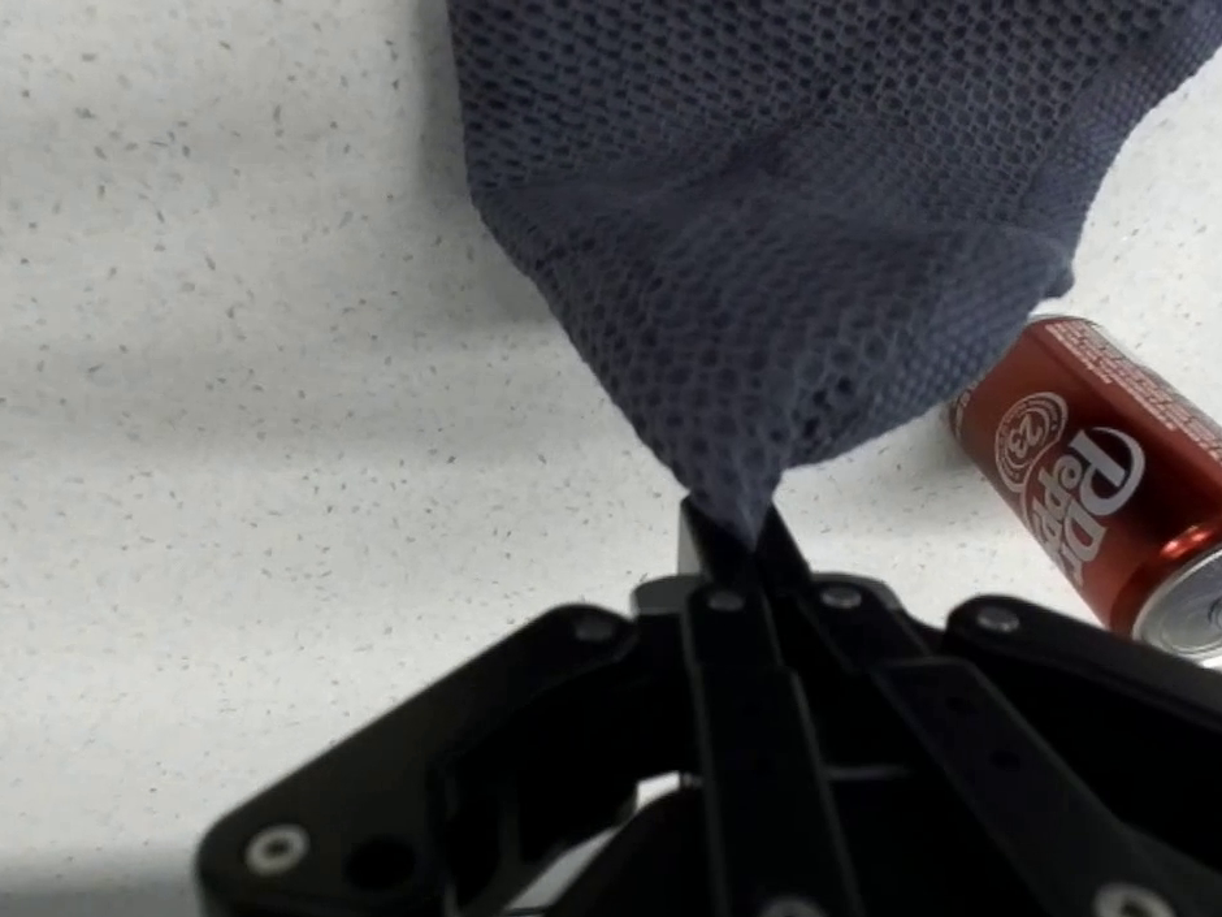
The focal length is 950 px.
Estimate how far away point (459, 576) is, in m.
0.341
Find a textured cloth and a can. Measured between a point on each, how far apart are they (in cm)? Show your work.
Textured cloth: pixel (736, 154), depth ≈ 24.0 cm
Can: pixel (1192, 548), depth ≈ 23.1 cm
Difference in the image plane ≈ 14.7 cm
Depth difference = 24.0 − 23.1 = 0.9 cm
Total distance = √(difference in the image plane² + depth difference²) = √(14.7² + 0.9²) = 14.7 cm
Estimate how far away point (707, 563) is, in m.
0.137
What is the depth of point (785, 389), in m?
0.152
